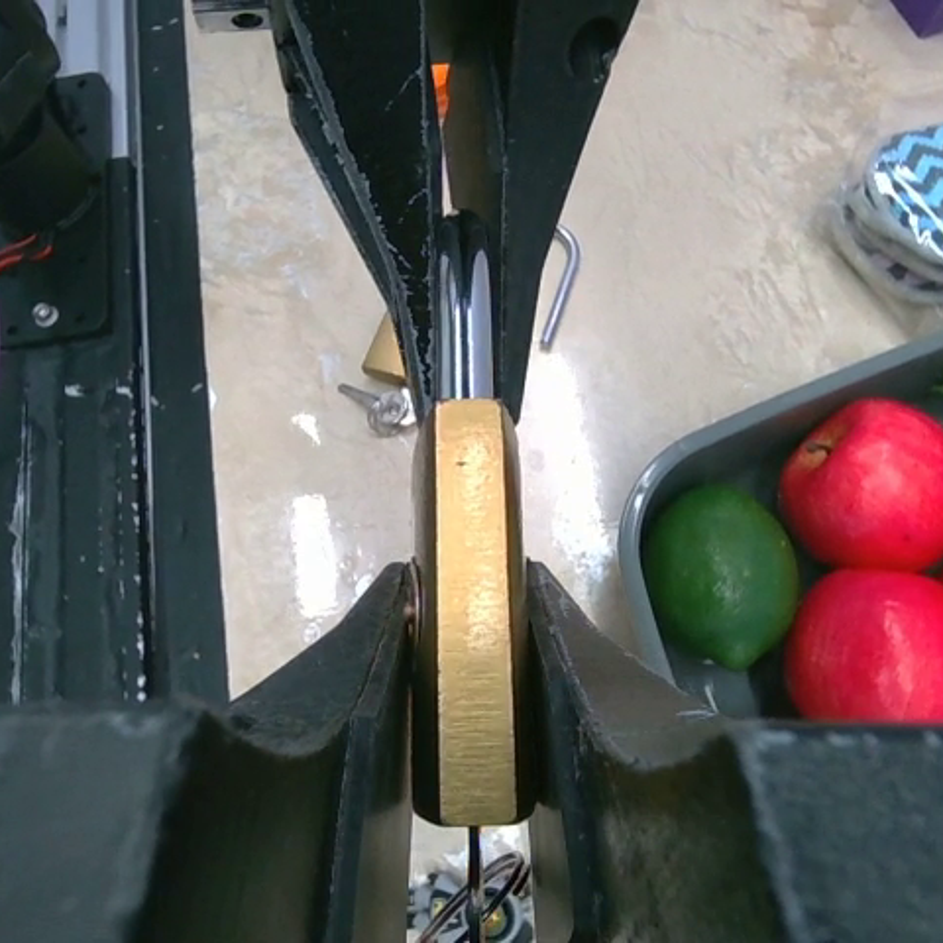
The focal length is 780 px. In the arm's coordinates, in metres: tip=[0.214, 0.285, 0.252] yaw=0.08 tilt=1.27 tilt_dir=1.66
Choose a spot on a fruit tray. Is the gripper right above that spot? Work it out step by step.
Fruit tray: at (743, 450)
Where the gripper would land: (469, 576)
Gap right in the image ≈ 0.115 m
Gap up in the image ≈ 0.112 m
Image right, in the arm's axes = (cos(yaw), sin(yaw)) = (cos(0.08), sin(0.08)) = (0.997, 0.080)
Image up, in the arm's axes = (-sin(yaw), cos(yaw)) = (-0.080, 0.997)
Move = gap right × image right + gap up × image up = 0.115 × (0.997, 0.080) + 0.112 × (-0.080, 0.997) = (0.106, 0.121) m
Goal = tip + move = (0.214, 0.285) + (0.106, 0.121) = (0.320, 0.406) m
Distance to move = √(0.106² + 0.121²) = 0.161 m
Lined up (within 0.02 m)? 0.161 ≥ 0.02, so no
